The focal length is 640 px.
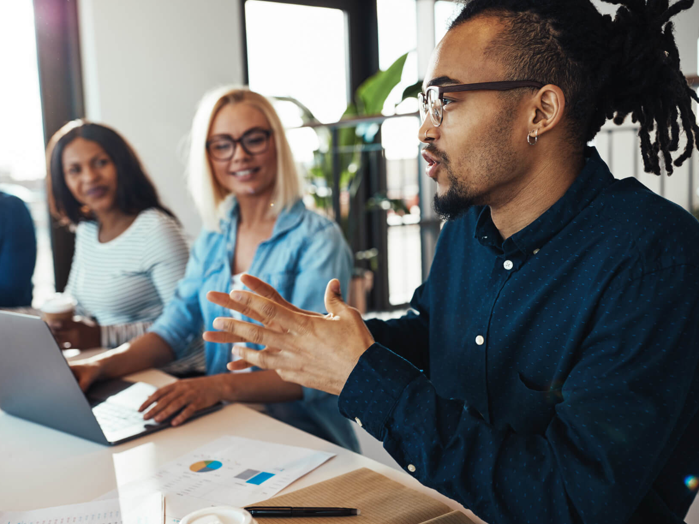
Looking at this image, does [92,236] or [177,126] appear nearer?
[92,236]

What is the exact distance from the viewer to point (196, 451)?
105 centimetres

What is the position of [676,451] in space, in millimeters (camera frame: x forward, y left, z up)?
(865, -440, -256)

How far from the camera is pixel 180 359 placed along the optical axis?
1940 millimetres

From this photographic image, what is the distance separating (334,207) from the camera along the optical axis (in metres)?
3.28

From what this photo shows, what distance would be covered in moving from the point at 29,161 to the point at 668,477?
10.8 ft

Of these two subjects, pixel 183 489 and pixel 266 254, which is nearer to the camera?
pixel 183 489

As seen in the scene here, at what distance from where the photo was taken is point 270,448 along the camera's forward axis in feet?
3.43

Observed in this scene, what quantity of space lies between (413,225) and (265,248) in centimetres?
306

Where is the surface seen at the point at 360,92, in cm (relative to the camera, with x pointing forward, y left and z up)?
(392, -7, 103)

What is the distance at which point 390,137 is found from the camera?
14.5 feet

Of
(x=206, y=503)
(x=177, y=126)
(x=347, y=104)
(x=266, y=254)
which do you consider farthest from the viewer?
(x=347, y=104)

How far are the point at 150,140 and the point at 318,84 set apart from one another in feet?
4.46

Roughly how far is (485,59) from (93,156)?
171 centimetres

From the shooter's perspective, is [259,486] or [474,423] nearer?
[474,423]

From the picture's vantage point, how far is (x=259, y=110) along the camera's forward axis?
1.84 metres

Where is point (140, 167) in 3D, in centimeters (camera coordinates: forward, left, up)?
(231, 75, 34)

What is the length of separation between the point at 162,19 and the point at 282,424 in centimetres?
292

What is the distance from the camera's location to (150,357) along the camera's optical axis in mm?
1639

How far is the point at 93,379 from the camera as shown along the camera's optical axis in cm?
143

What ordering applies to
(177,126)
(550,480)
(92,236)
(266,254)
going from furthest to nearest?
(177,126), (92,236), (266,254), (550,480)

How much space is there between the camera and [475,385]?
1.03 meters

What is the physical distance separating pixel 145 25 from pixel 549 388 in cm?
319
